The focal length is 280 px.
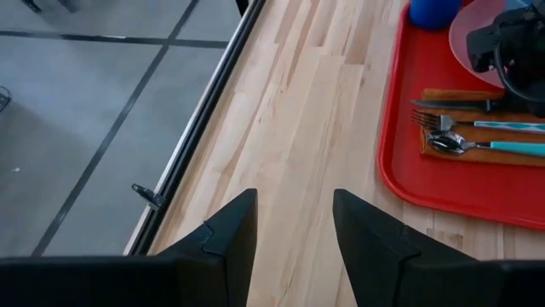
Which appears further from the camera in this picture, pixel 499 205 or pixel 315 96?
pixel 315 96

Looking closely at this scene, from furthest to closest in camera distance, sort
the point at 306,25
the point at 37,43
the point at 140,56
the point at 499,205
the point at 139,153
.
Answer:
1. the point at 37,43
2. the point at 140,56
3. the point at 139,153
4. the point at 306,25
5. the point at 499,205

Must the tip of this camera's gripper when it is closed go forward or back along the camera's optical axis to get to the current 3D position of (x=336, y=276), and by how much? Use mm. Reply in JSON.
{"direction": "forward", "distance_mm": 264}

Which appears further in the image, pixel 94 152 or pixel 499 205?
pixel 94 152

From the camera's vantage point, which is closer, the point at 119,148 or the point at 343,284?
the point at 343,284

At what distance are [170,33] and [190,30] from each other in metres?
0.179

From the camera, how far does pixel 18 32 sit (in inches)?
112.26

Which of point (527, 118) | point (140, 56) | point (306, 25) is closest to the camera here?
point (527, 118)

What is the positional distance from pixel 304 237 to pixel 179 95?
1.678 meters

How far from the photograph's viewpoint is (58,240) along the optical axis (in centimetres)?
154.4

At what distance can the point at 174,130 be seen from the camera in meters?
1.714

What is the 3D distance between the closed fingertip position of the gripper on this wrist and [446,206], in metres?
0.340

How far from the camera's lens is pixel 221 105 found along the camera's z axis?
0.567 m

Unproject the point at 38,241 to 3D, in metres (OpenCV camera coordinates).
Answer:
(-1.357, 0.493, 1.570)

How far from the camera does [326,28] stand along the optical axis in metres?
0.599

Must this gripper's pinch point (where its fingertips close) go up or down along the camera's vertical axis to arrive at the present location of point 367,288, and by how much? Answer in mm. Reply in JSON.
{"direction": "down", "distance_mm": 19}

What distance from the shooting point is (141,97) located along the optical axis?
193.6 centimetres

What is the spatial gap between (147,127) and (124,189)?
1.402 feet

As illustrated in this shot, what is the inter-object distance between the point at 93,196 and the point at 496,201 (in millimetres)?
1876

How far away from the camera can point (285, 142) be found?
491 mm

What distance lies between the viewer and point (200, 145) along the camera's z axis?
1.743 ft

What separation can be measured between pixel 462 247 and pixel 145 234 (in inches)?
18.51

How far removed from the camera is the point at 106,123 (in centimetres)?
190.2

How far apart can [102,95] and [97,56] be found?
51.4cm

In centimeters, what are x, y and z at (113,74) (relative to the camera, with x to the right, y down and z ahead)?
(-125.7, -63.6, 213.9)

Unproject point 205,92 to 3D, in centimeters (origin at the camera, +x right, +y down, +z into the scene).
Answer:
(-14.4, -13.3, 57.9)

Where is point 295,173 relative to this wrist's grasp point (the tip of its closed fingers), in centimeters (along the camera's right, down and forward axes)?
(2.4, 1.0, 35.0)
